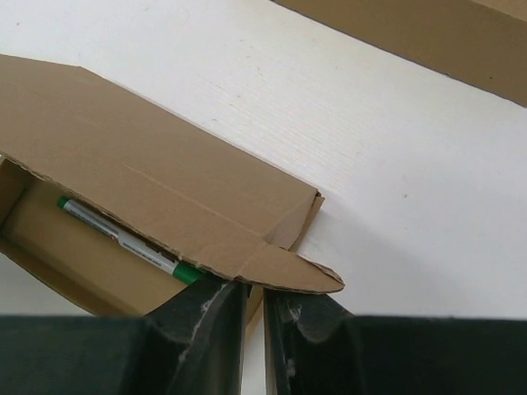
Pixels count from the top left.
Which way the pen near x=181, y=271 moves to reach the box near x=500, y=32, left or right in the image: right.
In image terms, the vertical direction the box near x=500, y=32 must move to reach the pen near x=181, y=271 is down.
